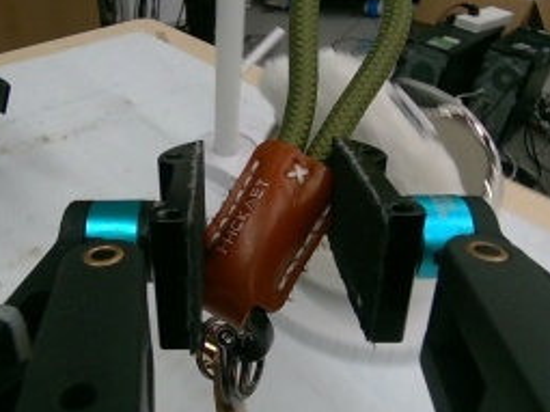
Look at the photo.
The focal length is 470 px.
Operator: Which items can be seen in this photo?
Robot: Black gripper jaws, brown leather piece, green cord, metal rings, white table, white pole, white fluffy item, dark electronic equipment
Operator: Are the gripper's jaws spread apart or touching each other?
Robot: Spread apart
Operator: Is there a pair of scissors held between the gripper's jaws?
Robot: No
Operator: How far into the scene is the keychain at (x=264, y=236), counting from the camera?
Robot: 9.8 cm
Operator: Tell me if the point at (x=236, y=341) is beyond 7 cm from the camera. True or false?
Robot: true
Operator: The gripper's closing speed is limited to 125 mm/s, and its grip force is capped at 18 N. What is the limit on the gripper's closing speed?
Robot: The gripper's closing speed is limited to 125 mm/s.
